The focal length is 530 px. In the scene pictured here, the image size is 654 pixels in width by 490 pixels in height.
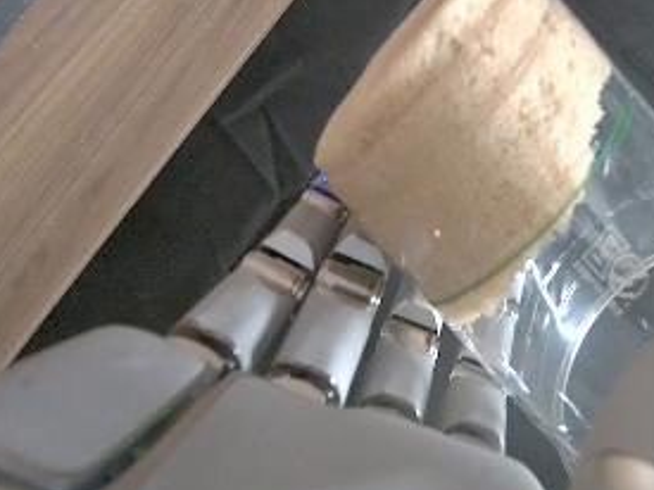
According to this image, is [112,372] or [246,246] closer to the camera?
[112,372]

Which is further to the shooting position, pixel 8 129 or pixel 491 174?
pixel 8 129

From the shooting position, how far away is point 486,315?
0.11m

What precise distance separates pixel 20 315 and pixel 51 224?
0.332 ft

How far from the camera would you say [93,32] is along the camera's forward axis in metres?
0.32

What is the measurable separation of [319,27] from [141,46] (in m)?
0.21

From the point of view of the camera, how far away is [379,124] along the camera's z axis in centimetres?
10.0

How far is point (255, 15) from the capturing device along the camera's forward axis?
0.48m

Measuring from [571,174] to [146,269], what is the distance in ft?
1.67

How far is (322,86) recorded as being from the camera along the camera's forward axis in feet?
1.77

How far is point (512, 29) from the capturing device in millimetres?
93

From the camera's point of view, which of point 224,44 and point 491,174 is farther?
point 224,44

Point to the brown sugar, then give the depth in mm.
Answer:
(467,124), 94 mm

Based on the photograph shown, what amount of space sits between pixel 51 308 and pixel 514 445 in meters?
0.46

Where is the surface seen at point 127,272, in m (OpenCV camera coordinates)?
(-0.179, 0.026, 0.557)

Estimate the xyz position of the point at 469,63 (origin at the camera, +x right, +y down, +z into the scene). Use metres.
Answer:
(0.026, -0.030, 0.092)

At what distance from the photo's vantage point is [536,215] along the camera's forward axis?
95mm

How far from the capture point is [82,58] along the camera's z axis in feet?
1.09
